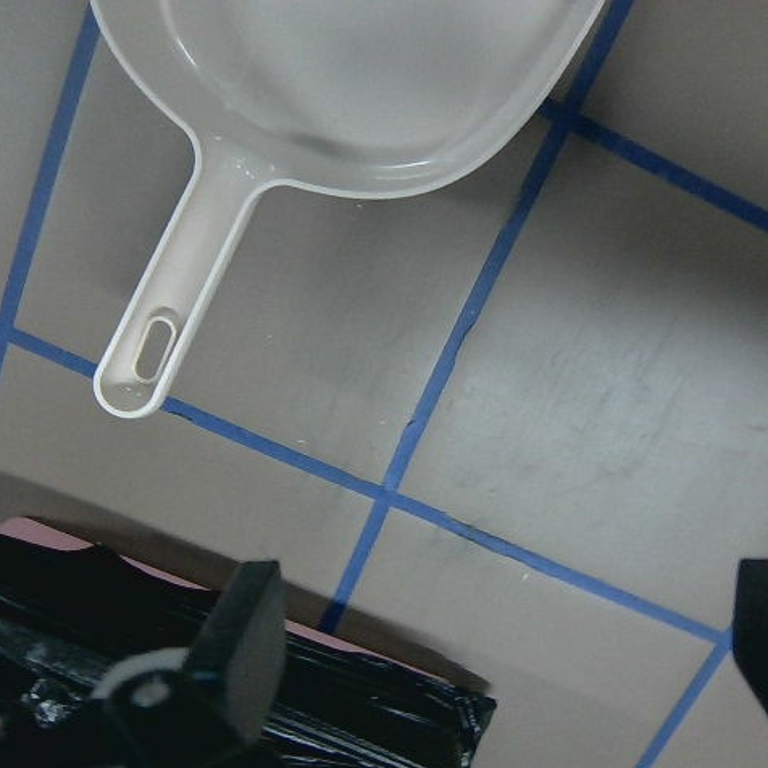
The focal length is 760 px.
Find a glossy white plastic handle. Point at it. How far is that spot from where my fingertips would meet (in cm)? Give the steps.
Where the fingertips would meet: pixel (509, 568), depth ≈ 15.9 cm
Glossy white plastic handle: pixel (163, 313), depth ≈ 34.3 cm
Ahead = object depth - fingertip depth = 34.3 - 15.9 = 18.4 cm
Right of the fingertips ≈ -14.4 cm
Down from the fingertips ≈ -7.1 cm
Straight-line distance = sqrt(ahead^2 + right^2 + down^2) = sqrt(18.4^2 + (-14.4)^2 + (-7.1)^2) = 24.4 cm
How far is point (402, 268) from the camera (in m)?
0.42
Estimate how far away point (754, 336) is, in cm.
42.4
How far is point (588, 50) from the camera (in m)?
0.38
